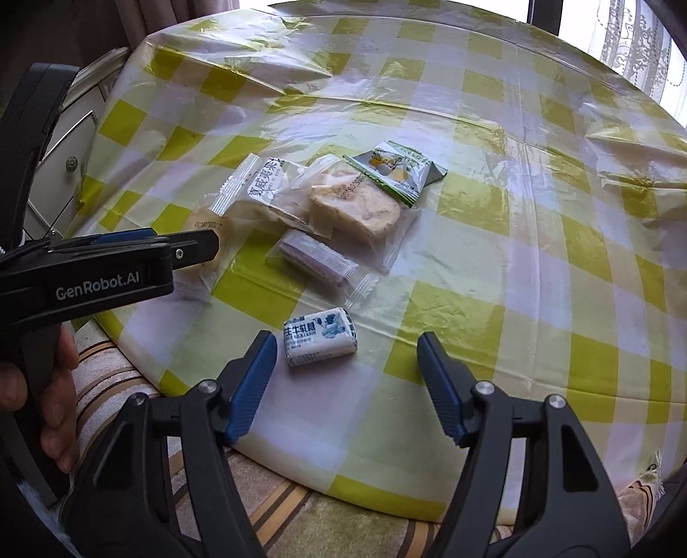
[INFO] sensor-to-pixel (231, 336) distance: 13.6 centimeters
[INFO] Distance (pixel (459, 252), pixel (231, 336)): 14.6 centimeters
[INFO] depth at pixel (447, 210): 17.5 centimeters
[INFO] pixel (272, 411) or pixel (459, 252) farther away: Pixel (459, 252)
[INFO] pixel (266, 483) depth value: 9.1 centimeters
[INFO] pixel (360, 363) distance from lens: 12.5 centimeters
